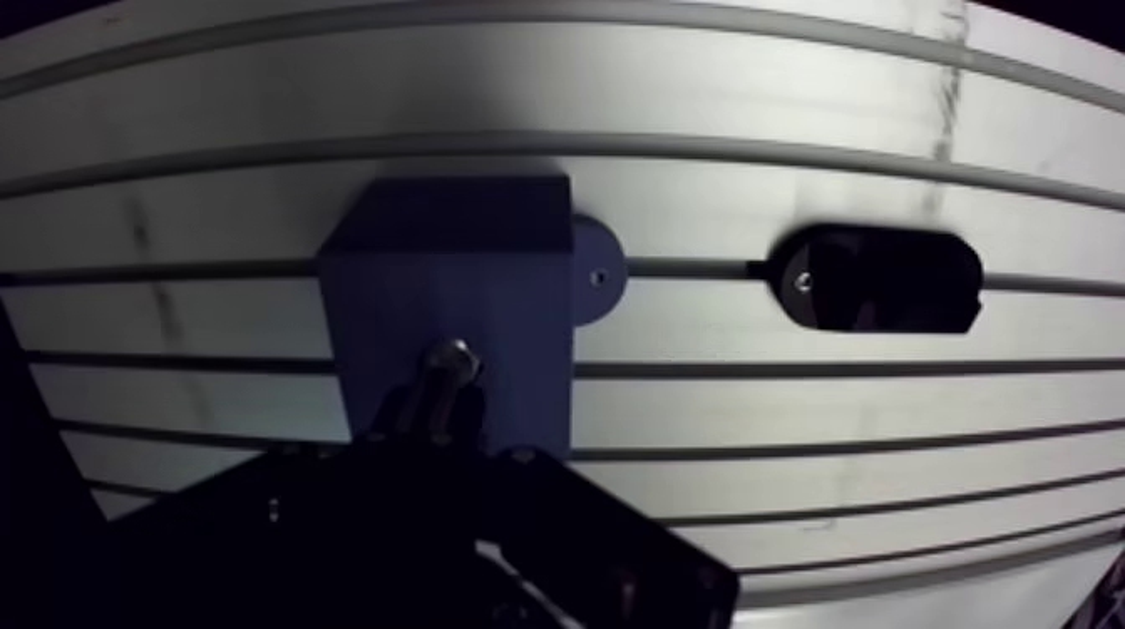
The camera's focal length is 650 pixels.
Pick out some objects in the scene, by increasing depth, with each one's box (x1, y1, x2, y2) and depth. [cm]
1. black plastic part: [491, 448, 738, 629], 10.2 cm
2. black plastic part: [316, 174, 574, 458], 17.6 cm
3. black plastic part: [767, 224, 983, 333], 24.2 cm

